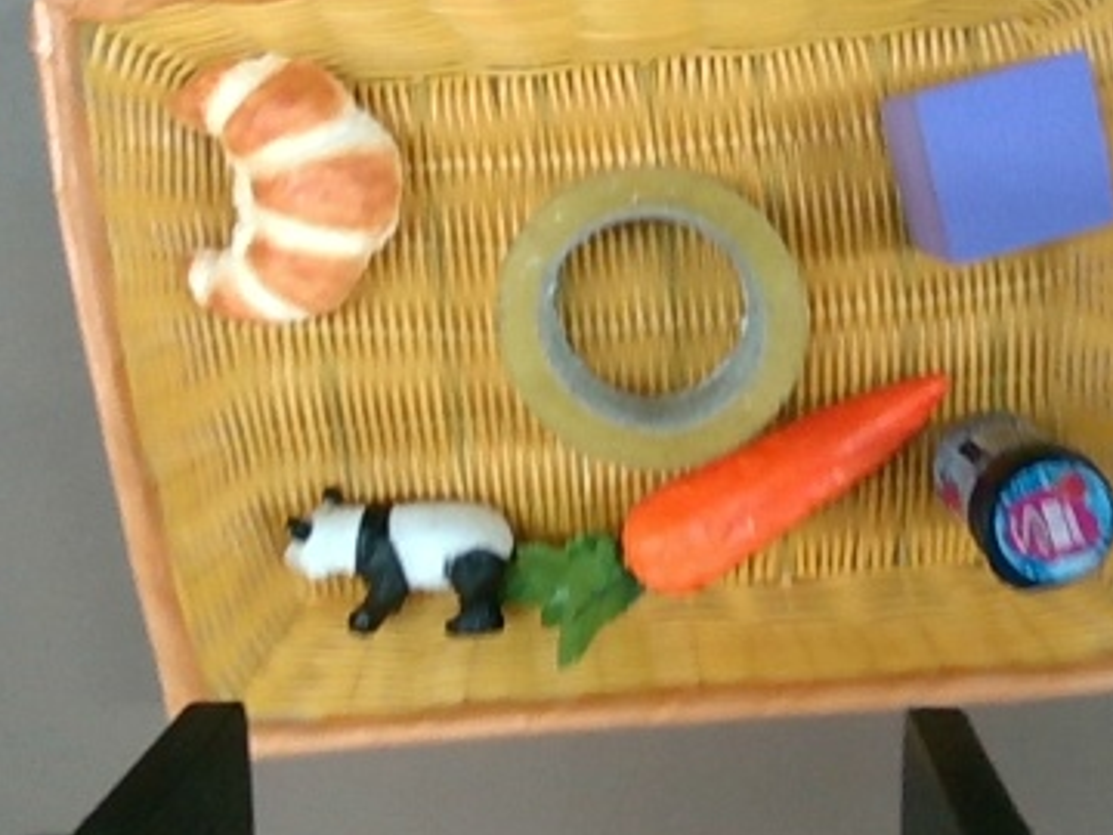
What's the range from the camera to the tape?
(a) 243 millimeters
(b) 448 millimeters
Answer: b
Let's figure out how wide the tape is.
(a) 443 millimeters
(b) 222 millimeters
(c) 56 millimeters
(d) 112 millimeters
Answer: d
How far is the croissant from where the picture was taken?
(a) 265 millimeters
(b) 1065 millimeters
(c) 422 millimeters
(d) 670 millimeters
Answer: c
